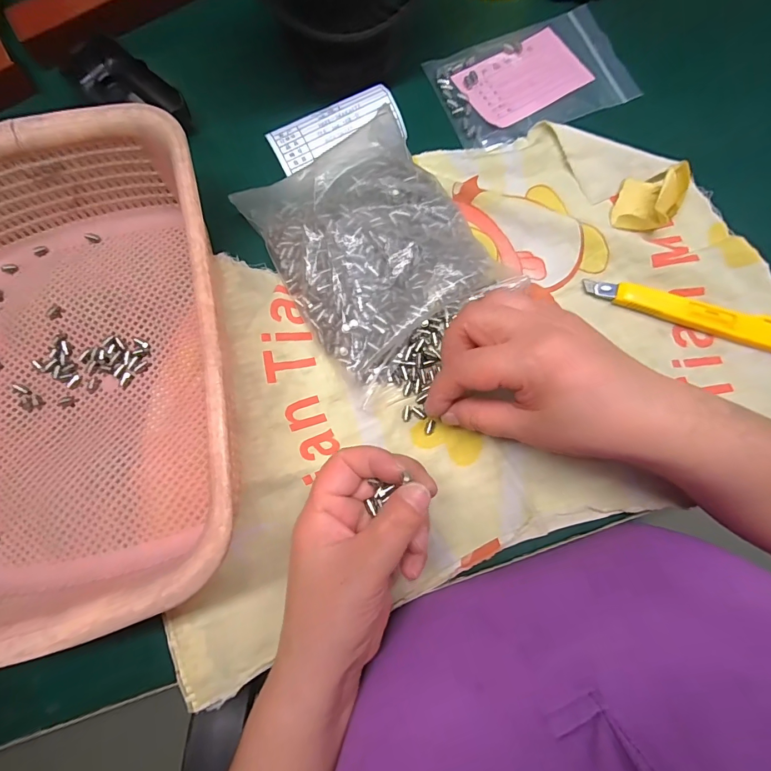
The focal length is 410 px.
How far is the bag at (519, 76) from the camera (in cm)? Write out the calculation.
Edges: (445, 111), (613, 49)
Physical size ~ 14.6 cm
Size in pixels = sqrt((613 - 445)**2 + (111 - 49)**2) = 179 px
Distance from the camera = focal length * physical size / size in pixels = 410 * 14.6 / 179 = 33.4 cm
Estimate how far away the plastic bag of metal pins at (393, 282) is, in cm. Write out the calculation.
Edges: (243, 191), (423, 417)
Physical size ~ 19.9 cm
Size in pixels = sqrt((423 - 243)**2 + (417 - 191)**2) = 289 px
Distance from the camera = focal length * physical size / size in pixels = 410 * 19.9 / 289 = 28.2 cm
